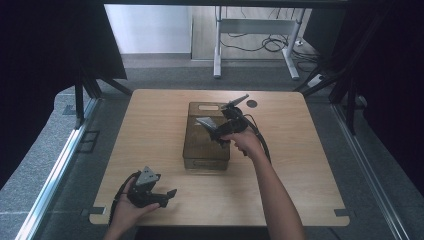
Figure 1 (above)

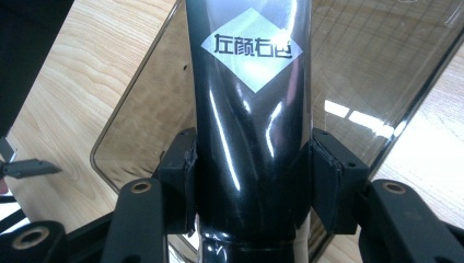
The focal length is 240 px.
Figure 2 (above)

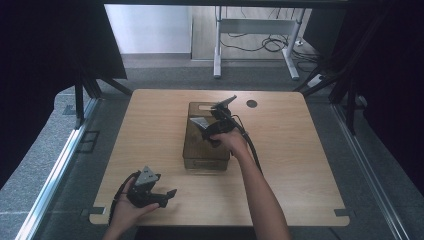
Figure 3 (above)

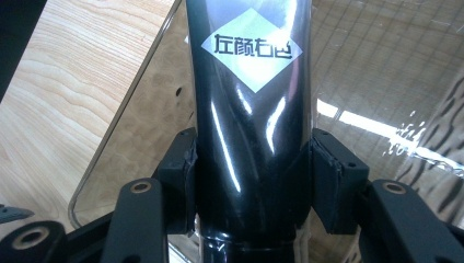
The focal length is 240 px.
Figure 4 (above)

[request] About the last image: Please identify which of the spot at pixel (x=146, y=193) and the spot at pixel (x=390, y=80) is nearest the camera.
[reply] Measured from the camera, the closer of the spot at pixel (x=146, y=193) and the spot at pixel (x=390, y=80) is the spot at pixel (x=146, y=193).
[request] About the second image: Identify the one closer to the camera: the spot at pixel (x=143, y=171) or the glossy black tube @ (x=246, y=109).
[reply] Weighing the spot at pixel (x=143, y=171) against the glossy black tube @ (x=246, y=109) for camera distance, the nearer is the glossy black tube @ (x=246, y=109).
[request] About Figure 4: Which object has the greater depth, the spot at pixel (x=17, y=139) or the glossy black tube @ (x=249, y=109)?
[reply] Between the spot at pixel (x=17, y=139) and the glossy black tube @ (x=249, y=109), the greater distance from the camera belongs to the spot at pixel (x=17, y=139).
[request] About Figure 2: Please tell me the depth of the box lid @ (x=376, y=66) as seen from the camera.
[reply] The z-distance from the camera to the box lid @ (x=376, y=66) is 176 mm.
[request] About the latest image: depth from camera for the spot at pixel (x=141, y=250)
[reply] The spot at pixel (x=141, y=250) lies at roughly 46 mm from the camera.
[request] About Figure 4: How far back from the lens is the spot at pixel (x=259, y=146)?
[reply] The image puts the spot at pixel (x=259, y=146) at a depth of 75 mm.
